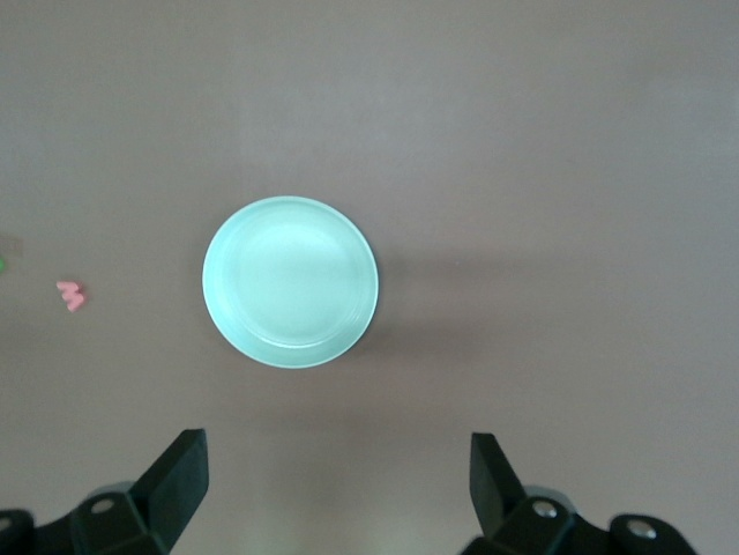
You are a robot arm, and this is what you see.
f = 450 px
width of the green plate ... 19.9 cm
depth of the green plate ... 52.5 cm
